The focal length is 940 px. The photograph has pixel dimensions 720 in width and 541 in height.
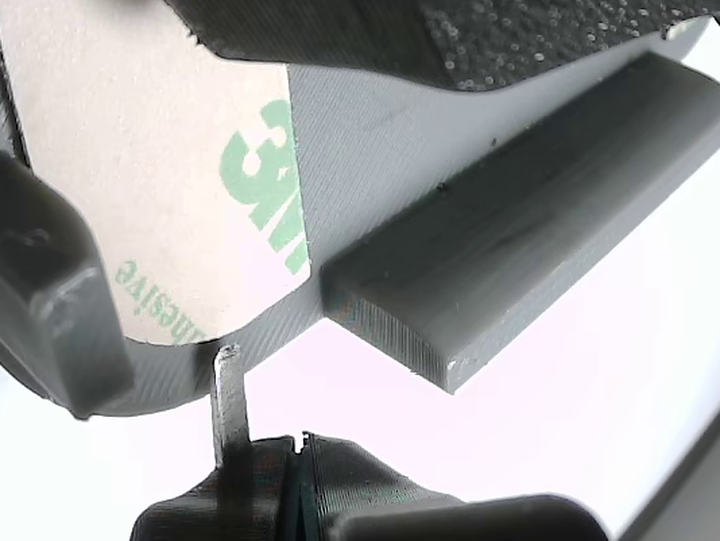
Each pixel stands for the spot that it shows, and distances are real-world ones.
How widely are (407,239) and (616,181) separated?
0.035 metres

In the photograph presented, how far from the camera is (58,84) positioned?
3.01 inches

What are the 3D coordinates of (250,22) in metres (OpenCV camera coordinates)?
(-0.008, -0.018, 0.066)

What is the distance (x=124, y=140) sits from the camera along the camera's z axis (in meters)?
0.086

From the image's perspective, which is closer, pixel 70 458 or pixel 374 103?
pixel 374 103

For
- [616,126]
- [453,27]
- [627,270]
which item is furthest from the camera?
[627,270]

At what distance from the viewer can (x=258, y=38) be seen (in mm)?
67

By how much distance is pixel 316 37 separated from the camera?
0.212 ft

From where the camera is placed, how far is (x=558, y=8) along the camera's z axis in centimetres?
6.1

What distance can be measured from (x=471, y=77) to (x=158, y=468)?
0.152 metres

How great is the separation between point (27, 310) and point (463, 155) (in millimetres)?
83

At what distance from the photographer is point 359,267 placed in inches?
4.67

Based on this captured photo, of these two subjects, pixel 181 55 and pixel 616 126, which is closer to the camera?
pixel 181 55

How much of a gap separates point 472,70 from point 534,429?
31.9 centimetres

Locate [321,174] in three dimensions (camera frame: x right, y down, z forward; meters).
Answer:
(-0.005, -0.011, 0.111)

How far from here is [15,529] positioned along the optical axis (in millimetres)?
171

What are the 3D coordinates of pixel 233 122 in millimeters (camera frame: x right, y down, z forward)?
(-13, -15, 95)

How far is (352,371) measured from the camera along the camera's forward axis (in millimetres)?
239

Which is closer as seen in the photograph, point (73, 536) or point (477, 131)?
point (477, 131)

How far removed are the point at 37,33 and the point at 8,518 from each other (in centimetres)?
12.7

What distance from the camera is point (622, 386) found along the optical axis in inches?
17.28

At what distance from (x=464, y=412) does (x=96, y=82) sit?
9.52 inches

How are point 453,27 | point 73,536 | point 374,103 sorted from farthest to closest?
point 73,536 > point 374,103 > point 453,27
